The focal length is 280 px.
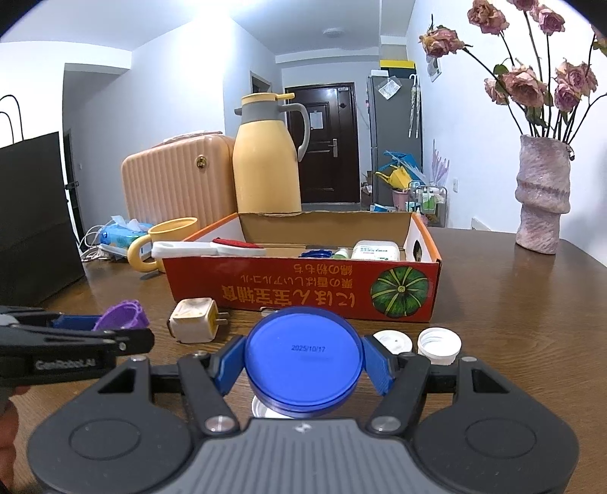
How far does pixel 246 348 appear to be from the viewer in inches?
5.28

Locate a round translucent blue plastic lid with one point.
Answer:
(302, 359)

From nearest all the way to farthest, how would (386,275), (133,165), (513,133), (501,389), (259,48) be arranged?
(501,389)
(386,275)
(133,165)
(513,133)
(259,48)

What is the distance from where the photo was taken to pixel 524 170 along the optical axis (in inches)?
16.72

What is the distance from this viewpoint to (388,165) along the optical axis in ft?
8.581

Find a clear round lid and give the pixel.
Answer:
(265, 410)

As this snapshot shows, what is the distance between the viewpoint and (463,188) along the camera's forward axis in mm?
1506

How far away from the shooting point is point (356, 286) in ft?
0.927

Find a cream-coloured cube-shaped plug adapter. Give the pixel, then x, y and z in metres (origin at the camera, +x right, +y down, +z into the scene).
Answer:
(194, 320), at (-0.110, 0.046, 0.267)

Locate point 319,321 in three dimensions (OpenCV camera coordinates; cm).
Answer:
(0.8, 2.5, 15.0)

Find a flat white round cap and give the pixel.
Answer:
(392, 341)

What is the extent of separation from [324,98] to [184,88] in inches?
99.83

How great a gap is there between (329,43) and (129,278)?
459.2cm

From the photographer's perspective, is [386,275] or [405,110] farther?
[405,110]

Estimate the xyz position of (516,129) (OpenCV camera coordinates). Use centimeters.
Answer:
(83.2, -56.8, 76.6)

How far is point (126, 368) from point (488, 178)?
151.6 cm

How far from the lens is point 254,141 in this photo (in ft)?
1.704

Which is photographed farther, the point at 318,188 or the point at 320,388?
the point at 318,188

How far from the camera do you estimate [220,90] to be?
2356mm

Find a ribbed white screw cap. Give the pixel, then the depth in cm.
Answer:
(439, 345), 22.6 cm

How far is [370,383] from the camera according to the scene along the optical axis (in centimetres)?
21.3

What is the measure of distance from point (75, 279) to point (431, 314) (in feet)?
2.182
